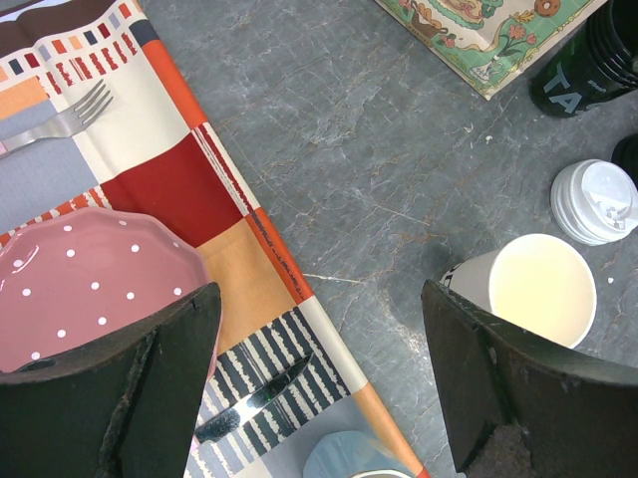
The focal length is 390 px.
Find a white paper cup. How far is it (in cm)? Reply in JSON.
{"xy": [534, 283], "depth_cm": 31.7}
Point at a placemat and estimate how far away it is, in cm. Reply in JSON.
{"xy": [152, 158], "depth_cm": 35.4}
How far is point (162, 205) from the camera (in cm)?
34.9
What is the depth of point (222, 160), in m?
0.35
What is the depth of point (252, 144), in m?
0.38
